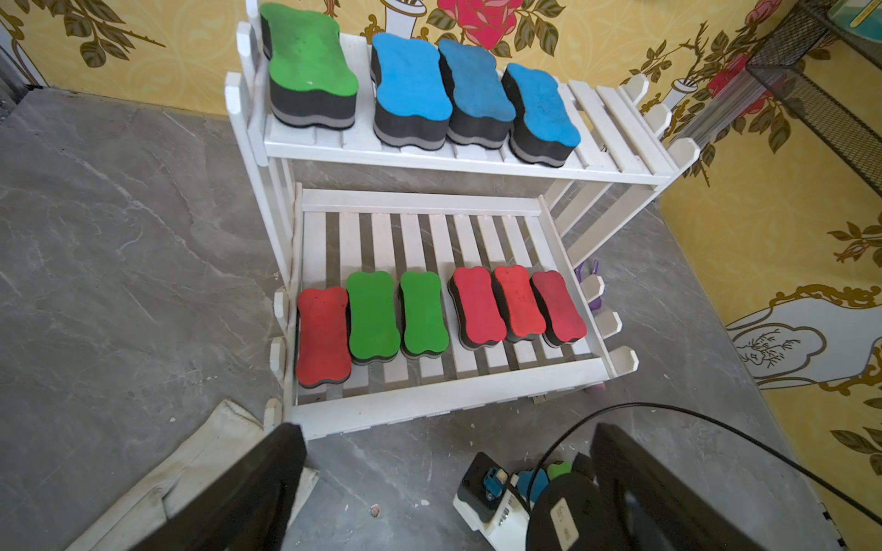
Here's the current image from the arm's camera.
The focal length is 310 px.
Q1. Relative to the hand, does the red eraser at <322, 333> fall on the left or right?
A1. left

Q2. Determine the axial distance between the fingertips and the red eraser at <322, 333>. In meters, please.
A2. 0.12

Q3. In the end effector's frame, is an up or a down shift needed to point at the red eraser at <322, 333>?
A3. down

